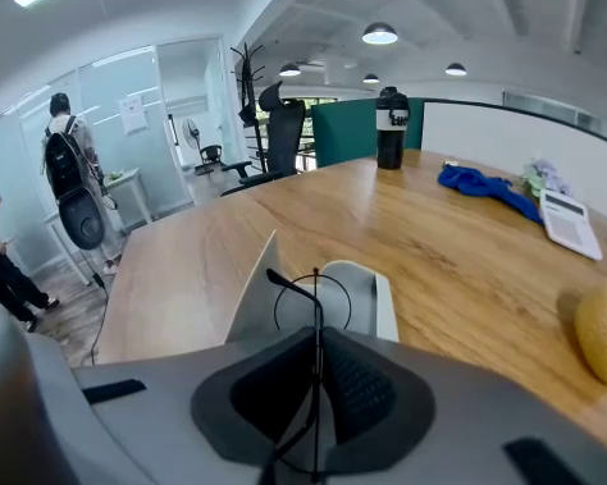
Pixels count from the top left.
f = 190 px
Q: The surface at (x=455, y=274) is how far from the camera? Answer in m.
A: 0.160 metres
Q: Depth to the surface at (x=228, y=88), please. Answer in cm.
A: 212.2 centimetres
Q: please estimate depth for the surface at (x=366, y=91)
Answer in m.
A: 4.684 metres
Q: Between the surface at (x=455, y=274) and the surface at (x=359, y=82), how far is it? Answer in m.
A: 6.339 metres
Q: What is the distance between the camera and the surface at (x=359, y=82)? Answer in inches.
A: 170.5 inches
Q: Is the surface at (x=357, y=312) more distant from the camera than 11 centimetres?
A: Yes
